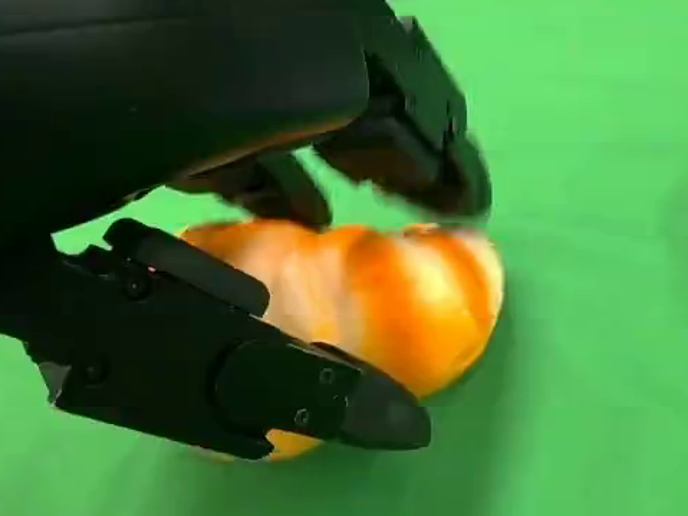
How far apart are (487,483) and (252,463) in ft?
0.206

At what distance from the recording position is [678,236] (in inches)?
6.97

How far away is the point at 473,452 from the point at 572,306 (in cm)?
5.7

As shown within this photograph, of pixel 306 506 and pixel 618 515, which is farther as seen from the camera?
pixel 306 506

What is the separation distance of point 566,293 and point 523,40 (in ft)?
0.765

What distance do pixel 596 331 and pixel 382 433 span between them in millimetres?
79

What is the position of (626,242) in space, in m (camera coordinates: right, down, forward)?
(0.094, -0.005, 0.182)

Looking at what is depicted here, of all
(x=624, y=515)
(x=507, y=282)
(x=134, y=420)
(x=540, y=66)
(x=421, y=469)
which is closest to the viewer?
(x=134, y=420)

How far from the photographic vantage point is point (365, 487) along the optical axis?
0.451 feet

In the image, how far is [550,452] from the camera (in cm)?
13.2

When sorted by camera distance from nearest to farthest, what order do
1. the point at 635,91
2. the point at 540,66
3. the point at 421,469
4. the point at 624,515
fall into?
the point at 624,515 < the point at 421,469 < the point at 635,91 < the point at 540,66

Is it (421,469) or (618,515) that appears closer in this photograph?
(618,515)

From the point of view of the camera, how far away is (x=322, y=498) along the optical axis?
139 millimetres

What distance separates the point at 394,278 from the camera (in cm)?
13.7

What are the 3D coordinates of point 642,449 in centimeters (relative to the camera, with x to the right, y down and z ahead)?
(7.0, 4.5, 12.6)

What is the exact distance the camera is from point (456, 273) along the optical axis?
0.144 meters

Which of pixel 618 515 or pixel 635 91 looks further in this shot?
pixel 635 91

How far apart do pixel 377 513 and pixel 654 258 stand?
116 millimetres

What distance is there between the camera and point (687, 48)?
28.4cm

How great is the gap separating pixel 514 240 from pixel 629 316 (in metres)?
0.051

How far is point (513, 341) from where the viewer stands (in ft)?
0.530

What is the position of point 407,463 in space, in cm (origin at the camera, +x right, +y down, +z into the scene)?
(1.6, 5.2, 14.0)

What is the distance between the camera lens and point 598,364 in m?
0.147
